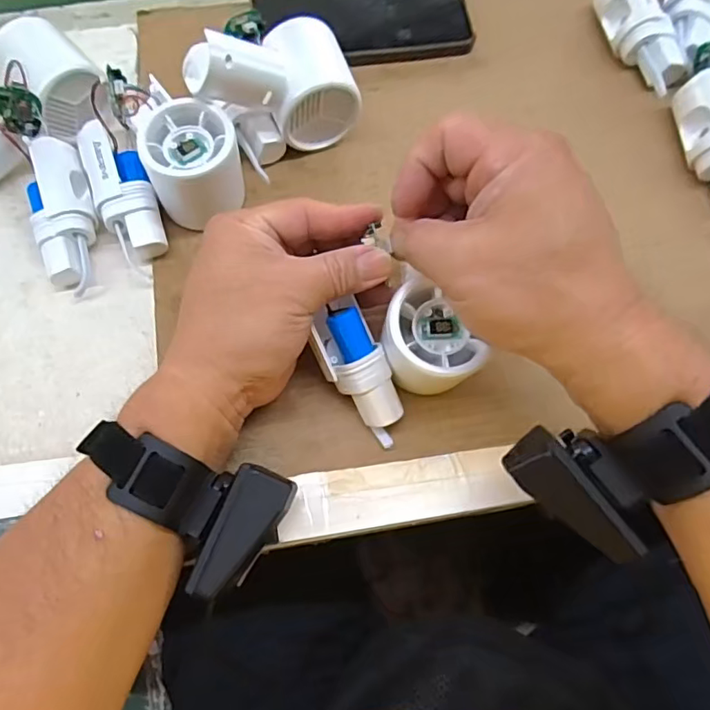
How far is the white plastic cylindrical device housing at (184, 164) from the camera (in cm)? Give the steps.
Edge pixels: (167, 101), (219, 214)
Physical span ≈ 8.0 cm
Span in the image = √((219 − 167)² + (214 − 101)²) = 124 px
Focal length ≈ 540 px
Distance = focal length × physical span / span in the image = 540 × 8.0 / 124 = 34.8 cm
